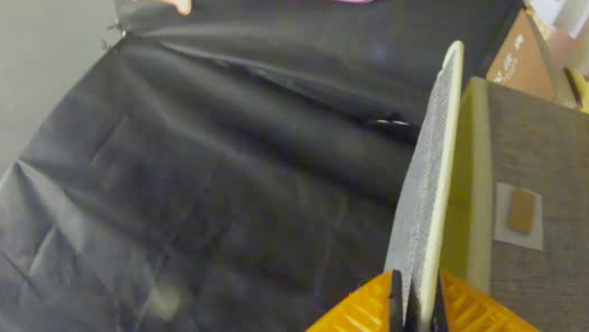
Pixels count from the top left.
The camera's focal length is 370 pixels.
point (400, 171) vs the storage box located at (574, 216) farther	point (400, 171)
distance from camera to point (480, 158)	19cm
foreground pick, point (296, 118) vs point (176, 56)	point (296, 118)
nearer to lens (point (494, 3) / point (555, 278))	point (555, 278)
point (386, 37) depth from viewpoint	93cm
